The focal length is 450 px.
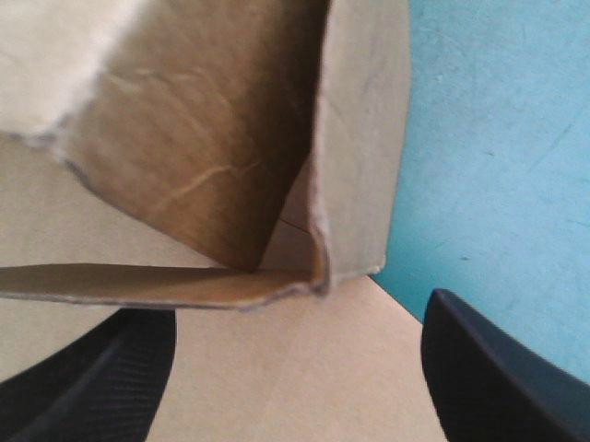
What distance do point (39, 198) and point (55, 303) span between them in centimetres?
6.8

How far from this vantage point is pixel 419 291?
0.240 meters

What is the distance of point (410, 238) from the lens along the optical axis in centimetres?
24.4

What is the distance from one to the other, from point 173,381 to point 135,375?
183mm

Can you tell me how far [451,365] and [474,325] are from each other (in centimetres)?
1.1

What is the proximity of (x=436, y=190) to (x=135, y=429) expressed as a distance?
19.0 centimetres

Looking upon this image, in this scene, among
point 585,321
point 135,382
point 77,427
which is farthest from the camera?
point 585,321

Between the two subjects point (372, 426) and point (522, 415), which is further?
point (372, 426)

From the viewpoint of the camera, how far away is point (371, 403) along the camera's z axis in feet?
0.782

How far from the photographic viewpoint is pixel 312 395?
245 millimetres

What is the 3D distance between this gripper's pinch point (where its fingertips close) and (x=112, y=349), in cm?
5.1

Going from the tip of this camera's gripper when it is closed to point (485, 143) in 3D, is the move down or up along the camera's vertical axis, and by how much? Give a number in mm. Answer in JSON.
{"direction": "up", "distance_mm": 62}

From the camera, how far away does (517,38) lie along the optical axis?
0.789 feet

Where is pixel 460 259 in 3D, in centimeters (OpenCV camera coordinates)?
(8.6, 3.1, 23.7)

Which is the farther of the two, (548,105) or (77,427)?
(548,105)

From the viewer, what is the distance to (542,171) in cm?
23.2

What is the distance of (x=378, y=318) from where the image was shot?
0.242m

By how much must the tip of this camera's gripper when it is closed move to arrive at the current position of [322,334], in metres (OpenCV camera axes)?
(0.014, 0.041, 0.125)

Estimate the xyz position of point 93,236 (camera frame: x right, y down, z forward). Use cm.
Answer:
(-12.4, 2.3, 28.4)

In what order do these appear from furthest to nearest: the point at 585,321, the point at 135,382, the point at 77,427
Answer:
1. the point at 585,321
2. the point at 135,382
3. the point at 77,427

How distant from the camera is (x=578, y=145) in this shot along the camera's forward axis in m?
0.229

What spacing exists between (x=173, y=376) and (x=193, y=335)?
0.025 meters

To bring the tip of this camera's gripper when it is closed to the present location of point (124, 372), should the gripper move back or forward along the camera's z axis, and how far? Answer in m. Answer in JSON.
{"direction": "back", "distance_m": 0.032}

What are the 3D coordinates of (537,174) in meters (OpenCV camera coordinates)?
(0.124, -0.013, 0.232)

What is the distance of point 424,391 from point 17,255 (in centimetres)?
25.9

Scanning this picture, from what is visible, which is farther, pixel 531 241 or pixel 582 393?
pixel 531 241

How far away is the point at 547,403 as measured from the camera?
7.1cm
